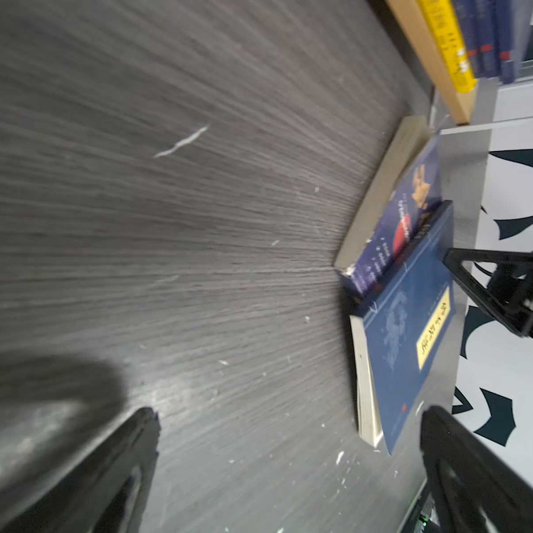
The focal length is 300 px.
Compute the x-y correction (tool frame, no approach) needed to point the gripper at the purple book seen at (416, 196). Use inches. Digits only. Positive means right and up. (+4.2, +0.7)
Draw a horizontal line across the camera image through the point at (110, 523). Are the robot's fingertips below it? no
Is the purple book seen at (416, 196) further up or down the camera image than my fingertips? up
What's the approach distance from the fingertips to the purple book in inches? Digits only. 6.8
